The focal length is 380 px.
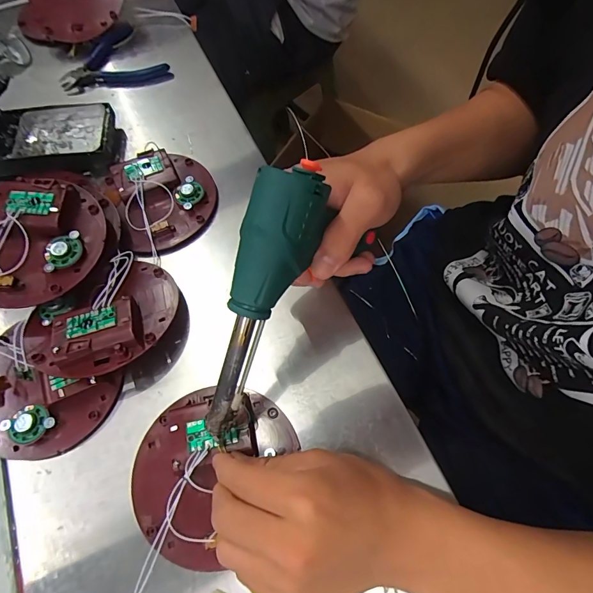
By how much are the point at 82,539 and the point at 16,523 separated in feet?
0.166

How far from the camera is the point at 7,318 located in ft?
1.139

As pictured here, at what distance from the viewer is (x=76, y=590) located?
258 mm

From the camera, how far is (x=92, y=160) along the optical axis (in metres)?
0.411

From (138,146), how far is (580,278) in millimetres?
453

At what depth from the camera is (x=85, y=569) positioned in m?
0.263

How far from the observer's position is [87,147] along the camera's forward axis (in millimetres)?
428

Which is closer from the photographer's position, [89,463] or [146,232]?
[89,463]

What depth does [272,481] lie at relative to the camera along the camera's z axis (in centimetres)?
21.2

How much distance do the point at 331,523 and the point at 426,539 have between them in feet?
0.196

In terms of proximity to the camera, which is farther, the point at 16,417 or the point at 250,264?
the point at 16,417

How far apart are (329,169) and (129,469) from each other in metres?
0.264

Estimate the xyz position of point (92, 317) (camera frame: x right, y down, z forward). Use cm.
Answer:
(-15.7, 1.7, 29.8)

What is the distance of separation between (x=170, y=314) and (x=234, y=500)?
0.156 metres

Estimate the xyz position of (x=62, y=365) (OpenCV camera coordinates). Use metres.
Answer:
(-0.172, 0.051, 0.285)

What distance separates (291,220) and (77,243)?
21.9cm

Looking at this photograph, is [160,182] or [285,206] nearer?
[285,206]

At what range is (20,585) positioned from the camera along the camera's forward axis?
10.28 inches

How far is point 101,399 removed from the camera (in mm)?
307

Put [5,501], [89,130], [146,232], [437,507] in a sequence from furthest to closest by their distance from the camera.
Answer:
[89,130] > [146,232] > [5,501] > [437,507]

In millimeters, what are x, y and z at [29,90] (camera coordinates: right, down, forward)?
(-343, -265, 504)

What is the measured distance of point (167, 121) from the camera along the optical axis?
45.2cm

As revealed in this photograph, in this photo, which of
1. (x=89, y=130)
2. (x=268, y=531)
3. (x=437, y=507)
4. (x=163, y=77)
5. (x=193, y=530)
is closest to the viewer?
(x=268, y=531)
